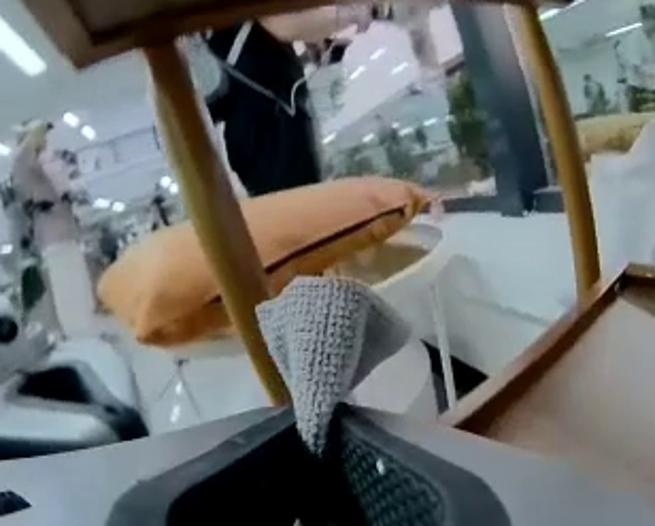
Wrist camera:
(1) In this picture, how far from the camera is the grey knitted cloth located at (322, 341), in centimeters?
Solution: 10.1 cm
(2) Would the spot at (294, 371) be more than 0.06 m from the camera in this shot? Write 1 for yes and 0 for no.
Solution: 1
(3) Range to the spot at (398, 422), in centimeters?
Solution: 9.4 cm
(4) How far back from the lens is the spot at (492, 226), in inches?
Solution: 28.9 in
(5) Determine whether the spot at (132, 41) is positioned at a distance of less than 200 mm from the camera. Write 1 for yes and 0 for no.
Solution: 1
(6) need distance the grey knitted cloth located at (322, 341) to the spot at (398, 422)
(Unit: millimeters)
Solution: 35 mm
